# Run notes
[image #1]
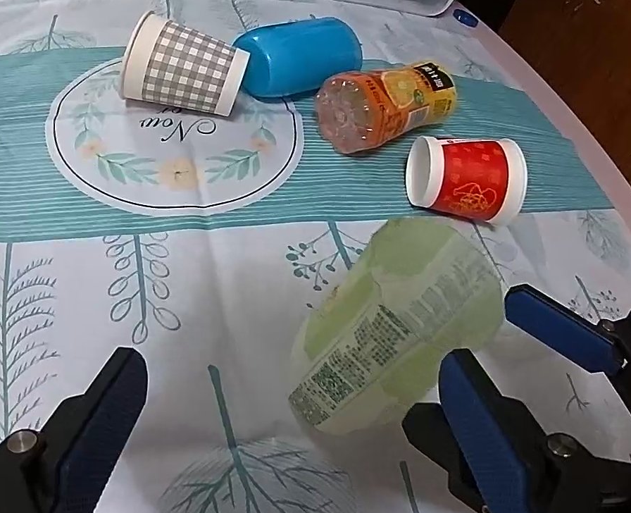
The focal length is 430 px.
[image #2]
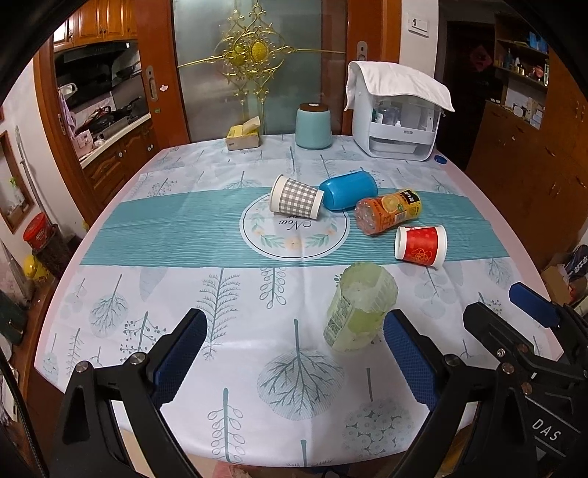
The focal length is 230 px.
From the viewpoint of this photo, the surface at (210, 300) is 30.1 cm away.
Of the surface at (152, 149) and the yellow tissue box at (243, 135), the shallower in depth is the yellow tissue box at (243, 135).
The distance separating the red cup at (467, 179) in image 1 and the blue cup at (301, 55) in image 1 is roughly 16.4 cm.
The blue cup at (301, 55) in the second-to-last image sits 32.6 cm from the camera.
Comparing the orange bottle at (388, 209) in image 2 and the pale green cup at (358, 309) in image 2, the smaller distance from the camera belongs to the pale green cup.
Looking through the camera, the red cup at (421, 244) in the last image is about 30.4 cm away.
